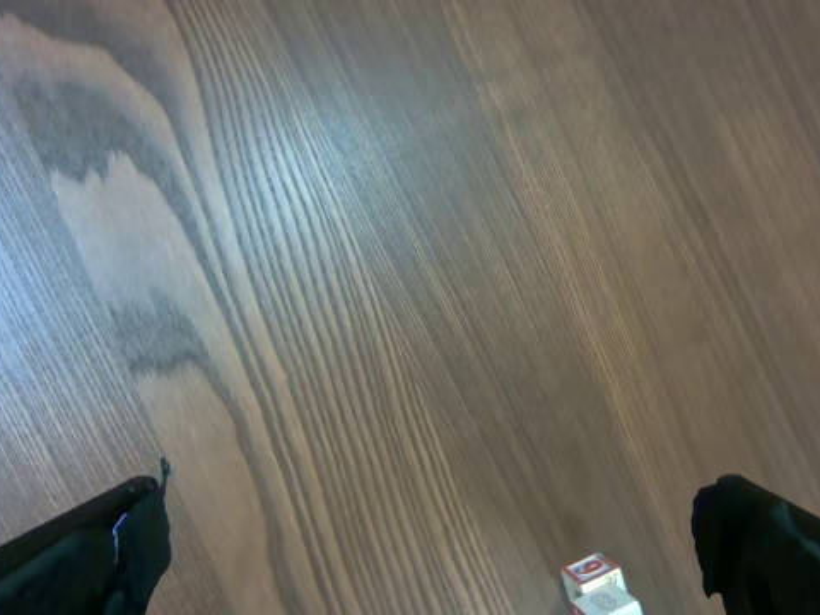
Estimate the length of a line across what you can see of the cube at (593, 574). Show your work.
Actual span ~ 3.7 cm
Opposite edges: (562, 581), (619, 569)
Span in pixels = sqrt((619 - 562)**2 + (581 - 569)**2) = 58 px
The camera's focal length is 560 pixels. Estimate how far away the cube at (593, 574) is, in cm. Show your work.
Distance from the camera = focal length * actual span / span in pixels = 560 * 3.7 / 58 = 35.7 cm
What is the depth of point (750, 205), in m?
0.44
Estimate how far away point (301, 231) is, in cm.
34.3
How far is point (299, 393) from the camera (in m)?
0.34
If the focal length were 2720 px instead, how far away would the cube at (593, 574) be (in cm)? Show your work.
Distance from the camera = focal length * actual span / span in pixels = 2720 * 3.7 / 58 = 173.5 cm
